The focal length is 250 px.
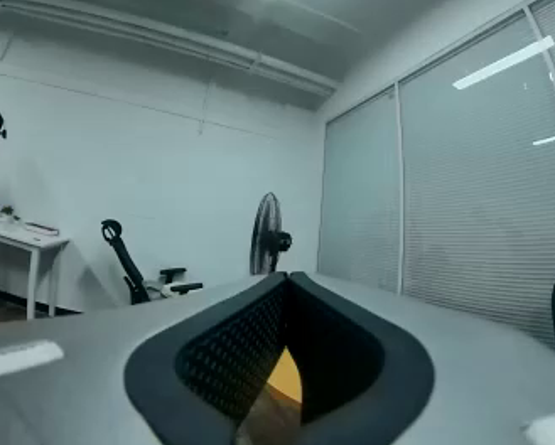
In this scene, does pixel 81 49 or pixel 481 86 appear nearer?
pixel 481 86

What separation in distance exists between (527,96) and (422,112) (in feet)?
2.275

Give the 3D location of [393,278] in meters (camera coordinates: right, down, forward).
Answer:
(0.775, 0.409, 1.677)

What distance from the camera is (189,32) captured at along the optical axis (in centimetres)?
173.9

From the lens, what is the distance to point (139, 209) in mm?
2190

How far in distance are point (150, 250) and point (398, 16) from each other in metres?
2.983

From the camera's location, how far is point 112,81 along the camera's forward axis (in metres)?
2.000

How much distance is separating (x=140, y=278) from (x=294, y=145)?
1.955 m

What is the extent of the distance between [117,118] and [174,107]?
1.849 feet

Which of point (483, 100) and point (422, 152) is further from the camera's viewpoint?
point (422, 152)

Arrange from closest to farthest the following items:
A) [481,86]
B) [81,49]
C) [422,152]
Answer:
[481,86] → [422,152] → [81,49]

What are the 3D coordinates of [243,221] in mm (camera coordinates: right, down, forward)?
(-330, -3, 2532)

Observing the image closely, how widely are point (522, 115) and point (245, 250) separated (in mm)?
2378

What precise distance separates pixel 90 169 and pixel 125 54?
120.4 centimetres

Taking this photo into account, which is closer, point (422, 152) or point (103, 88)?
point (422, 152)

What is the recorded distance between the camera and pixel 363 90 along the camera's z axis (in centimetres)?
198.1

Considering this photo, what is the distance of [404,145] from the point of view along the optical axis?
1604mm

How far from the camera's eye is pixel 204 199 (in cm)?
239.8

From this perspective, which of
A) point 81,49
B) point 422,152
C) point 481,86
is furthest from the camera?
point 81,49

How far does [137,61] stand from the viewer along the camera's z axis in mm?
2067

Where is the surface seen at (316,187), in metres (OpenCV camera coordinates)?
(0.405, -0.353, 2.644)

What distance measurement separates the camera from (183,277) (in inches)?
92.50

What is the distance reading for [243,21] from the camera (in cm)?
221.1
